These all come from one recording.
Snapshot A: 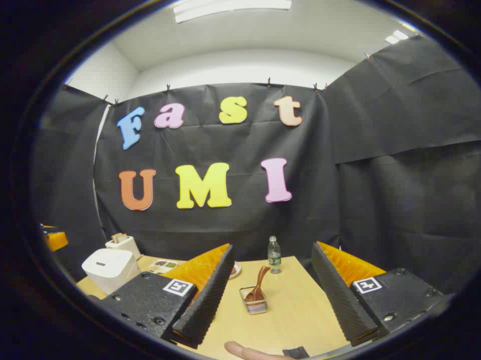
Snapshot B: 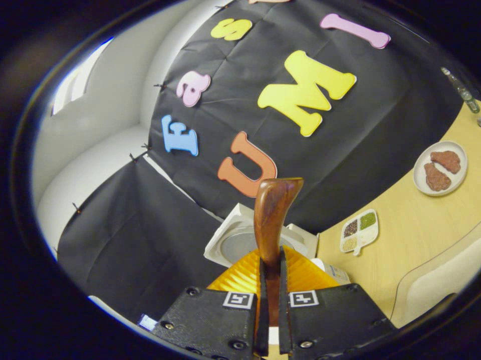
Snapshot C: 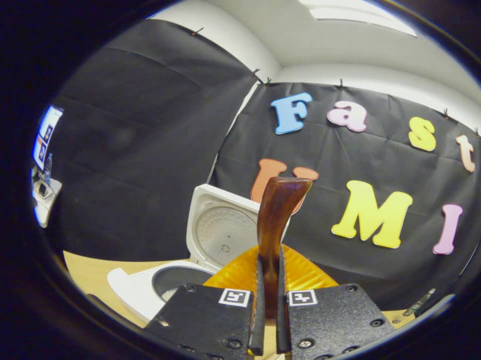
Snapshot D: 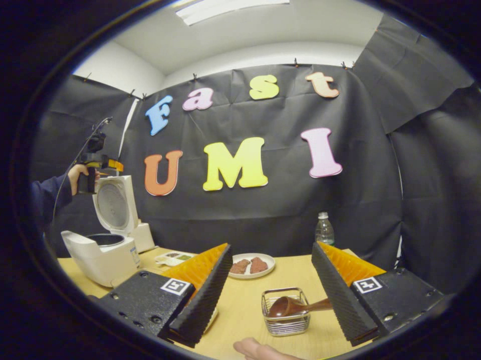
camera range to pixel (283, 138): 83.0cm
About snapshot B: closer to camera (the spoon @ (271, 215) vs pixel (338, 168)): the spoon @ (271, 215)
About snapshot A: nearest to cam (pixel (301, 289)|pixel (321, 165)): pixel (301, 289)
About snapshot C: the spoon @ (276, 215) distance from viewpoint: 10.0cm
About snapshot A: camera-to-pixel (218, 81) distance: 109.3cm
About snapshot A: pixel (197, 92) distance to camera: 104.8cm
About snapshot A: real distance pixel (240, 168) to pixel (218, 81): 87.6cm
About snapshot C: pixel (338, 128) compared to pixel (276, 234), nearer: pixel (276, 234)
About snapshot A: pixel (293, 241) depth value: 96.1cm
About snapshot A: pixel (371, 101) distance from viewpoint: 56.8cm
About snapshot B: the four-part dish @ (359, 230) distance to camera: 41.6cm
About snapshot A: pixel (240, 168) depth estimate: 103.7cm
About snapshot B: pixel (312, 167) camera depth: 62.3cm
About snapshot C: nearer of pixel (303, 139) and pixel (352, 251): pixel (352, 251)
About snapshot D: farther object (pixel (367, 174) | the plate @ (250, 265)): pixel (367, 174)
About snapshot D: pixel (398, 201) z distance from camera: 52.8cm
